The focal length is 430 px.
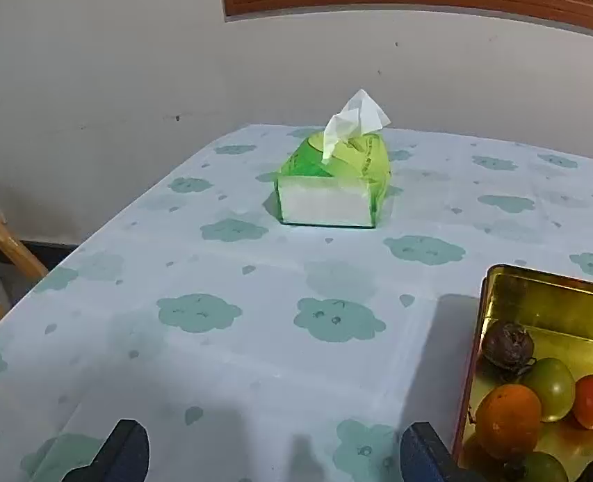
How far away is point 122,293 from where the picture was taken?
34.8 cm

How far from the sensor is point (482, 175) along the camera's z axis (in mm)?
505

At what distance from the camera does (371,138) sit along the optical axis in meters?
0.48

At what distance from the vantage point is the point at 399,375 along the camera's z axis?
0.817ft

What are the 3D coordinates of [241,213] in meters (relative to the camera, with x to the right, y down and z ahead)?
(-0.058, -0.029, 0.452)

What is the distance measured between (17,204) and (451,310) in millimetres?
1728

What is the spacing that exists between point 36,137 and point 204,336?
4.391 feet

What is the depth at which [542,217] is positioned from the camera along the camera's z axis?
408mm

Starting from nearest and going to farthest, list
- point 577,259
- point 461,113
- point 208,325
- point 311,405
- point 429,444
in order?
point 429,444, point 311,405, point 208,325, point 577,259, point 461,113

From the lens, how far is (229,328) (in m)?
0.30

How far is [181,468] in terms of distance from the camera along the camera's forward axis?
0.662 ft

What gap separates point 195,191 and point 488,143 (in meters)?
0.44

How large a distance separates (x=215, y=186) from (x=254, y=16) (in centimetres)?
54.4

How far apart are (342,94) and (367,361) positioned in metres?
0.74

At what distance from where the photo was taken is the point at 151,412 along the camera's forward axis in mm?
236

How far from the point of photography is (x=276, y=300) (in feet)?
1.05

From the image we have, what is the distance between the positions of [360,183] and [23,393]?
0.33 m

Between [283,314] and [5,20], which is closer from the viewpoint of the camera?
[283,314]

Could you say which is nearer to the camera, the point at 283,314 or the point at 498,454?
the point at 498,454

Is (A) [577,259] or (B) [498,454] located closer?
(B) [498,454]

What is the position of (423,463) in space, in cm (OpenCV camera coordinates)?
(3.3, 5.4, 9.2)

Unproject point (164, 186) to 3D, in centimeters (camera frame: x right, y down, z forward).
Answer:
(-17.3, -7.6, 54.8)

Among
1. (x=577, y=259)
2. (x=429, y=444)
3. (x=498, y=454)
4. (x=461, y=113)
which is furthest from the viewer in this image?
(x=461, y=113)
